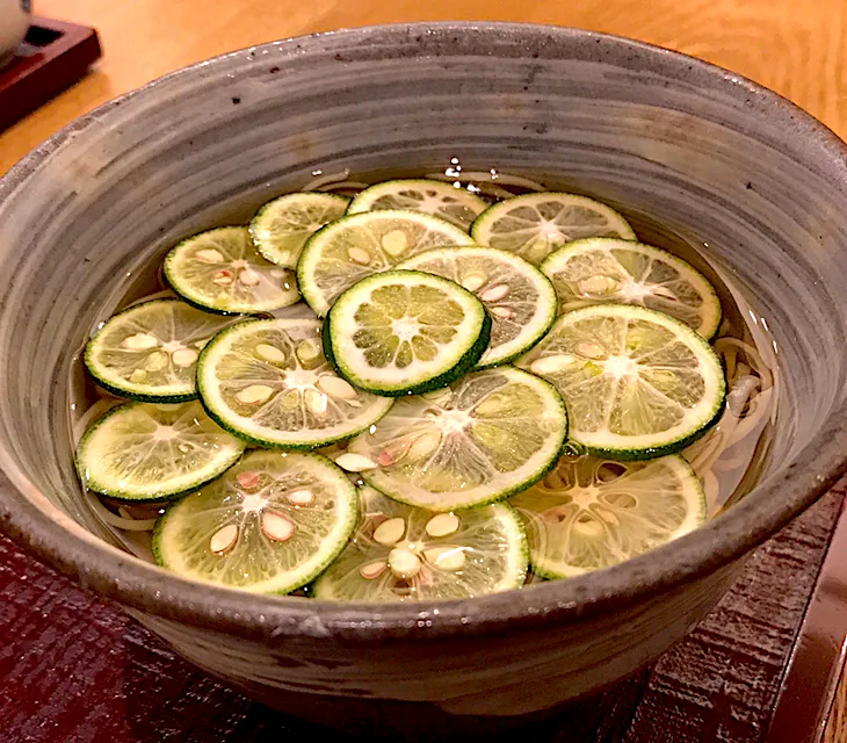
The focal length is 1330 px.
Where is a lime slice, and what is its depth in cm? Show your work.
Position in the image: (465, 441)
Endpoints: (342, 464), (565, 413)
Size in the image = √((565 - 342)² + (464 - 413)²) = 229 px
Actual size ≈ 4.2 cm
Distance from the camera = focal length · actual size / size in the image = 1330 · 4.2 / 229 = 24.4 cm
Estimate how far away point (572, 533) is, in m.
0.233
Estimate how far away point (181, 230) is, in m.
0.294
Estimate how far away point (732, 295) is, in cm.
27.7
